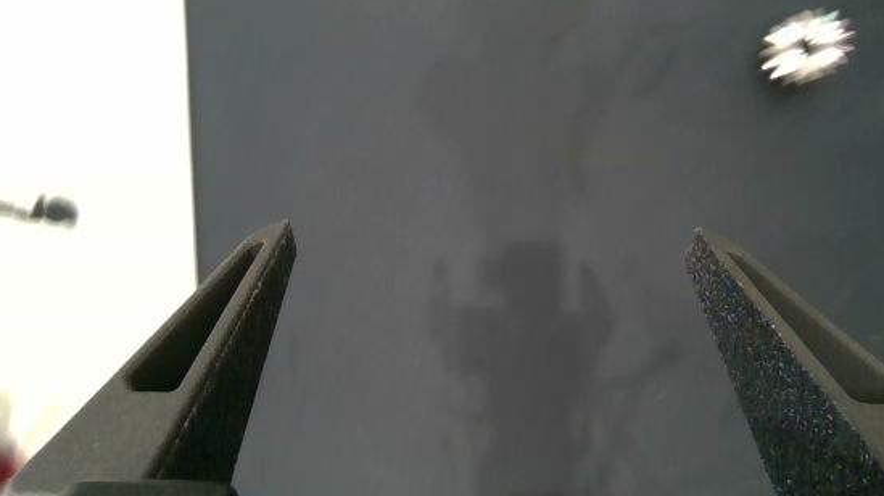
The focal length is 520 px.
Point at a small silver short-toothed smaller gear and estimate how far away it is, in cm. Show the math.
Location: (807, 49)
Edge pixels: (794, 17), (819, 78)
Size in the image = √((819 − 794)² + (78 − 17)²) = 66 px
Actual size ≈ 4.3 cm
Depth = focal length × actual size / size in the image = 520 × 4.3 / 66 = 33.9 cm
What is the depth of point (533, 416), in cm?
38.3
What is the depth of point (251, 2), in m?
0.402
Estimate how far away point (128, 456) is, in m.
0.066
